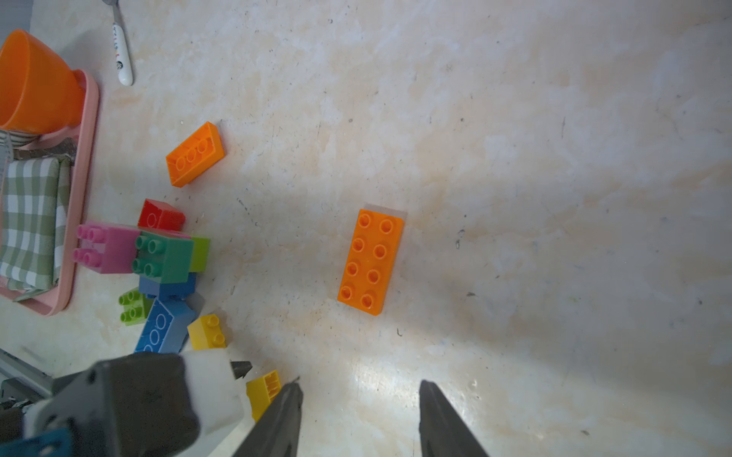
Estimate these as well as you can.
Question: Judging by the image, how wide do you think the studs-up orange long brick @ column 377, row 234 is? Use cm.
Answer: 3.2 centimeters

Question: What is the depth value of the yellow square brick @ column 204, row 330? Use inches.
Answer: 8.5 inches

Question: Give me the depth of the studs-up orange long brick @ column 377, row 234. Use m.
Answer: 0.172 meters

